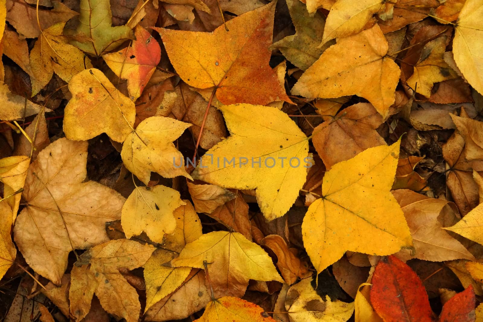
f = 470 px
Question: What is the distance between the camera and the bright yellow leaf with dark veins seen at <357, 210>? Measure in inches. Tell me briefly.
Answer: Estimated at 10.2 in.

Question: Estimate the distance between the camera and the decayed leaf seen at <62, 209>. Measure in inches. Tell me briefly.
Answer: Approximately 10.7 in.

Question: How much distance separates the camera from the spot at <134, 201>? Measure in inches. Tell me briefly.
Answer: The depth is 10.6 in.

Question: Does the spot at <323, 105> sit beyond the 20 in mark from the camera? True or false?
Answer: false

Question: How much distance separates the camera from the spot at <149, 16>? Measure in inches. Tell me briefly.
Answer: Looks like 11.0 in.

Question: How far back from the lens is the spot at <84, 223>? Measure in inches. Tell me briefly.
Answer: About 10.8 in from the camera.

